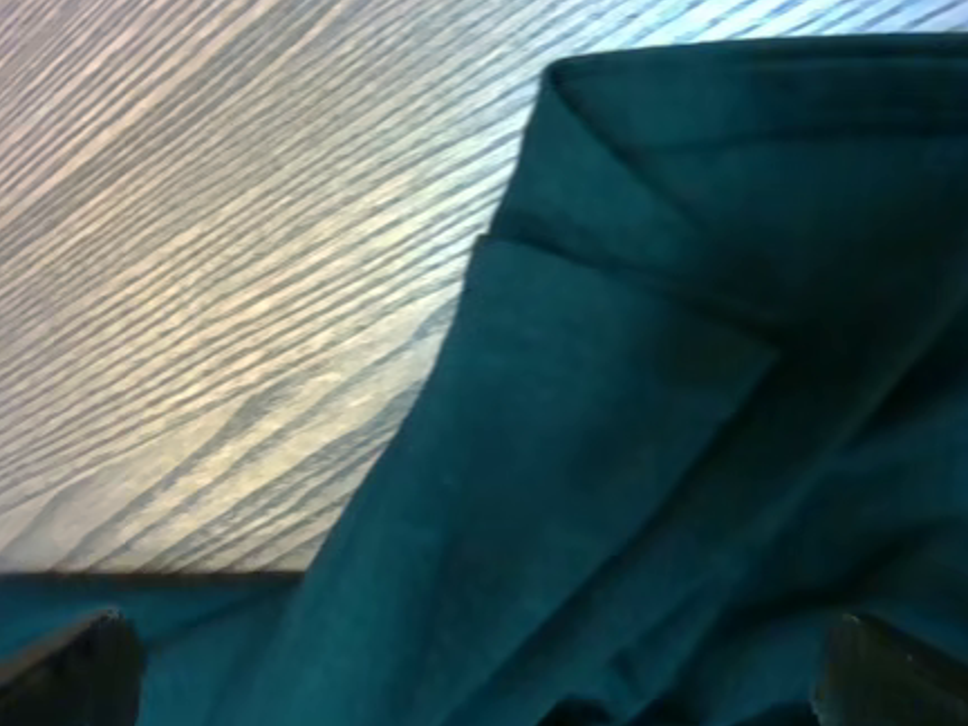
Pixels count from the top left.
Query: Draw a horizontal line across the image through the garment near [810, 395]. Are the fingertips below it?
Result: Yes.
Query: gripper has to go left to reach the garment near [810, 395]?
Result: no
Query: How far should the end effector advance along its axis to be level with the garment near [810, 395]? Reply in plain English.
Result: 7.9 cm forward.
